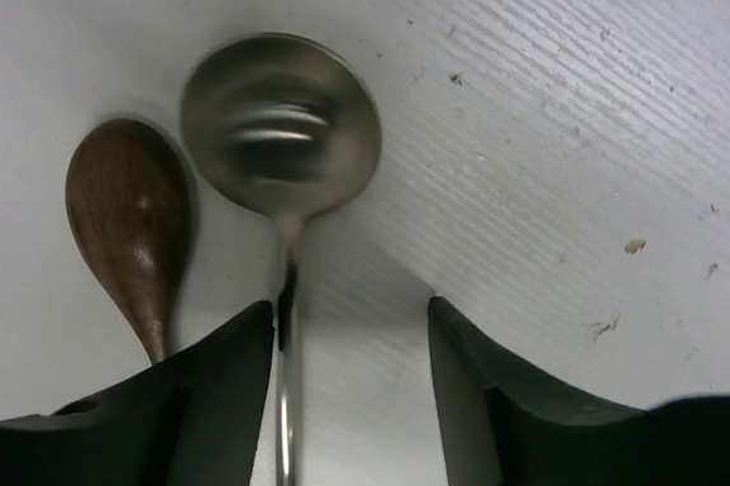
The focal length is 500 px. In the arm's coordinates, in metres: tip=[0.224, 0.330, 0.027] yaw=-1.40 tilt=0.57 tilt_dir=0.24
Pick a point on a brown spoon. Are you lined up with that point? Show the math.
Brown spoon: pixel (128, 204)
Spot straight below the gripper: (351, 306)
Gap right in the image ≈ -0.057 m
Gap up in the image ≈ 0.035 m
Image right, in the arm's axes = (cos(yaw), sin(yaw)) = (cos(-1.40), sin(-1.40)) = (0.170, -0.985)
Image up, in the arm's axes = (-sin(yaw), cos(yaw)) = (0.985, 0.170)
Move = gap right * image right + gap up * image up = -0.057 * (0.170, -0.985) + 0.035 * (0.985, 0.170) = (0.025, 0.062) m
Goal = tip + move = (0.224, 0.330) + (0.025, 0.062) = (0.249, 0.392) m
Distance to move = sqrt(0.025^2 + 0.062^2) = 0.067 m
Lined up (within 0.02 m)? 0.067 >= 0.02, so no
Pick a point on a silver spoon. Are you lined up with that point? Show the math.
Silver spoon: pixel (282, 122)
Spot straight below the gripper: (351, 306)
Gap right in the image ≈ -0.014 m
Gap up in the image ≈ 0.055 m
Image right, in the arm's axes = (cos(yaw), sin(yaw)) = (cos(-1.40), sin(-1.40)) = (0.170, -0.985)
Image up, in the arm's axes = (-sin(yaw), cos(yaw)) = (0.985, 0.170)
Move = gap right * image right + gap up * image up = -0.014 * (0.170, -0.985) + 0.055 * (0.985, 0.170) = (0.052, 0.023) m
Goal = tip + move = (0.224, 0.330) + (0.052, 0.023) = (0.276, 0.353) m
Distance to move = sqrt(0.052^2 + 0.023^2) = 0.057 m
Lined up (within 0.02 m)? 0.057 >= 0.02, so no
